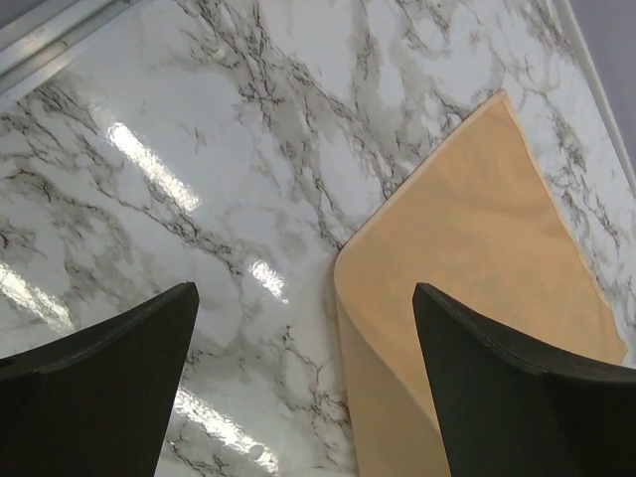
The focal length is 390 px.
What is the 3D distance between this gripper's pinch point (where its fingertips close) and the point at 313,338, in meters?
0.209

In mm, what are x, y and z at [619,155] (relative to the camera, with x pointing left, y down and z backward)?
(-426, -125, -548)

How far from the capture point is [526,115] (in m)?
0.450

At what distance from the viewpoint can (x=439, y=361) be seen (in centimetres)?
12.0

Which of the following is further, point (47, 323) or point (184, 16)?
point (184, 16)

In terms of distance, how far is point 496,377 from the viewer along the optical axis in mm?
81

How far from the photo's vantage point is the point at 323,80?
1.083ft

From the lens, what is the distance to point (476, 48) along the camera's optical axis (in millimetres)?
405

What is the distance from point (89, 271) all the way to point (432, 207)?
307 millimetres

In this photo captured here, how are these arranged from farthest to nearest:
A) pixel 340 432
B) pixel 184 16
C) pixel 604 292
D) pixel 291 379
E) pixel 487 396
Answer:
pixel 604 292 → pixel 340 432 → pixel 291 379 → pixel 184 16 → pixel 487 396

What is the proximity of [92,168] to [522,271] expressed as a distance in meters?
0.458

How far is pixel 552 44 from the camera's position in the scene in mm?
460

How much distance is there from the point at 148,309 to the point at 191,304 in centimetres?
3.2

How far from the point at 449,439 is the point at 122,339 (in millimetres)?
93

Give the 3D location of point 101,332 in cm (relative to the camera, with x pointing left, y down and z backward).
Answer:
(5.4, 2.2, -9.5)

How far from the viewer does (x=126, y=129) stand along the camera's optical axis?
0.267 m

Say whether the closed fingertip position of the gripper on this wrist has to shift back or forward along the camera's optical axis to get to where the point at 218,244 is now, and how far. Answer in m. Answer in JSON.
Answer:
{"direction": "forward", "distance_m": 0.153}

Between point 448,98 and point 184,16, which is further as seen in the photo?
point 448,98

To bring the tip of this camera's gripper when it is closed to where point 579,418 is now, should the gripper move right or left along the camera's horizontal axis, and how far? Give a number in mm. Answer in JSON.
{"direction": "right", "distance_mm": 43}

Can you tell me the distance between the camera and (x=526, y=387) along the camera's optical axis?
69 mm

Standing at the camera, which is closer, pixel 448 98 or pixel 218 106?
pixel 218 106

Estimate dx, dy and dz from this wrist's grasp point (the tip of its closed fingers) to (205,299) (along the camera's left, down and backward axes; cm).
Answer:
(8.3, 2.5, -15.2)

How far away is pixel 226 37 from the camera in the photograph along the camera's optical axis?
291 millimetres

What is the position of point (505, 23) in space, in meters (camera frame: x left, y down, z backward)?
(-0.202, -0.241, -0.422)

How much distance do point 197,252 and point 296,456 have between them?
0.679ft

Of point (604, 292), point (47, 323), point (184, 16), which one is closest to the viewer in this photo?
point (47, 323)

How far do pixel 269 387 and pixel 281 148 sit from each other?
201 mm
